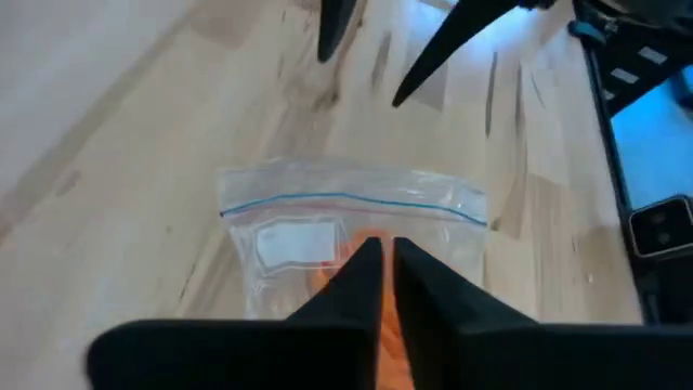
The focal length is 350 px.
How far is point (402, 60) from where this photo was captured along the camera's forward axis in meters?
0.331

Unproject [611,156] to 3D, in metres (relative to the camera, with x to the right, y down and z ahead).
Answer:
(0.269, -0.043, 0.357)

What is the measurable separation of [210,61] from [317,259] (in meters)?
0.172

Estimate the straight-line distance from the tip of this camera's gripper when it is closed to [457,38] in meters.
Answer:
0.102

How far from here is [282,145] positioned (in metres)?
0.244

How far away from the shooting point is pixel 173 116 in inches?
9.05

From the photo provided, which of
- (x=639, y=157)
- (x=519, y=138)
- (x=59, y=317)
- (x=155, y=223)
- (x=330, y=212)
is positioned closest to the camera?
(x=59, y=317)

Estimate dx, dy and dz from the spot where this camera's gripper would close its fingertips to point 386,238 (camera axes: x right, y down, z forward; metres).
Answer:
(0.014, 0.008, 0.121)

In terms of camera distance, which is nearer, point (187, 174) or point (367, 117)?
point (187, 174)

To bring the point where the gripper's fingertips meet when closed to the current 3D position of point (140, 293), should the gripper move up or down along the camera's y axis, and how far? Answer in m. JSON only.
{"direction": "down", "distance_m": 0.029}

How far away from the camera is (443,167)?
0.280m

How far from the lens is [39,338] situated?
156mm

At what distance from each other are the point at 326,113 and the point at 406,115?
0.071m

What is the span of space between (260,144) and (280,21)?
5.40 inches

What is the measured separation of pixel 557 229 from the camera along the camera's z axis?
0.285 meters

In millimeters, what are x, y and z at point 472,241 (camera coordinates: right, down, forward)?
(89, 31, 253)

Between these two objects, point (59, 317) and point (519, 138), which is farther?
point (519, 138)

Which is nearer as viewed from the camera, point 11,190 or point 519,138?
point 11,190

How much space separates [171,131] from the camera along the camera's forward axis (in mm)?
224

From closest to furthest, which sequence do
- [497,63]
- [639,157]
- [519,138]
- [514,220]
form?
[514,220] → [519,138] → [497,63] → [639,157]

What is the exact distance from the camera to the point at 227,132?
0.775 feet

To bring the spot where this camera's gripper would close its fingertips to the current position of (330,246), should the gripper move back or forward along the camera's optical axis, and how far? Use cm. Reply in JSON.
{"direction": "forward", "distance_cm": 10.5}

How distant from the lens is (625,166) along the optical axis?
35.7cm

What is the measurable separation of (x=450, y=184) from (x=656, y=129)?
2219 millimetres

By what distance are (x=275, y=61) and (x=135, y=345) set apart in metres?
0.280

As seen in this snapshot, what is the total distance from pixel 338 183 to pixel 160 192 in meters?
0.109

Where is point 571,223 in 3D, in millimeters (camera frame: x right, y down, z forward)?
(186, 21, 292)
